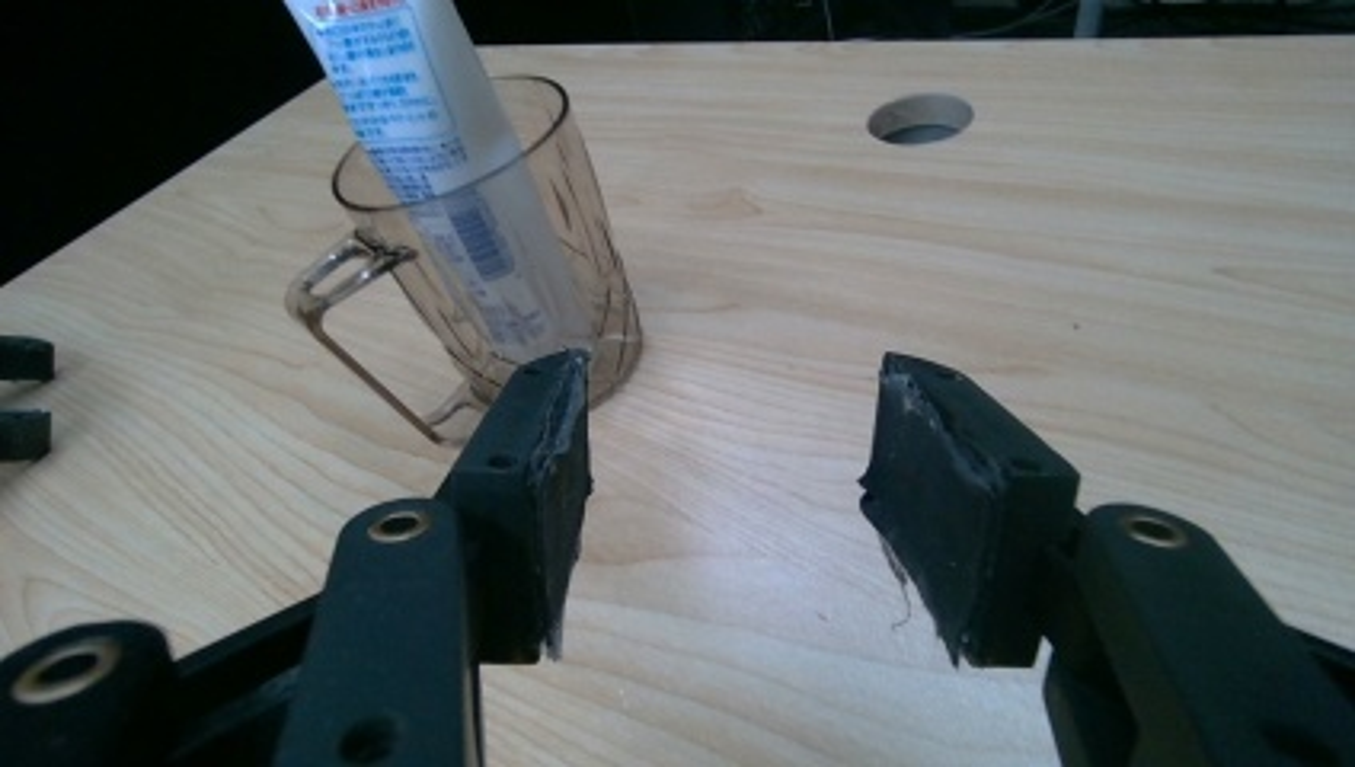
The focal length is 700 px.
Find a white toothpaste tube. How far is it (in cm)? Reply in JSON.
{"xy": [391, 46], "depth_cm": 18.1}
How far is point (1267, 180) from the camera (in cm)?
25.8
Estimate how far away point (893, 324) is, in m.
0.254
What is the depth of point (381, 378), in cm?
30.6
